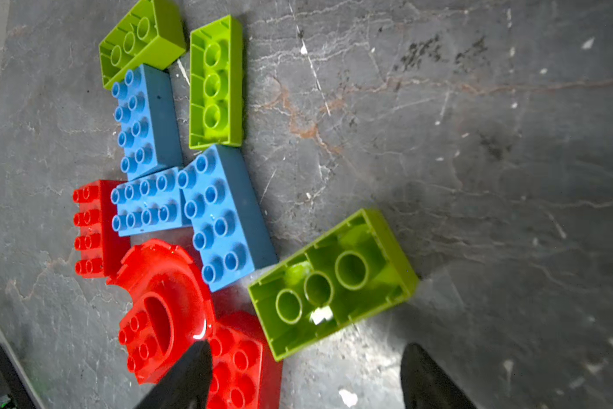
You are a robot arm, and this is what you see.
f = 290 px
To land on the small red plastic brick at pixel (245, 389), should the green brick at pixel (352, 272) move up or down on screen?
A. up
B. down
B
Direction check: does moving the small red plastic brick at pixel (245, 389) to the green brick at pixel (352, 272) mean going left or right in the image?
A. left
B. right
B
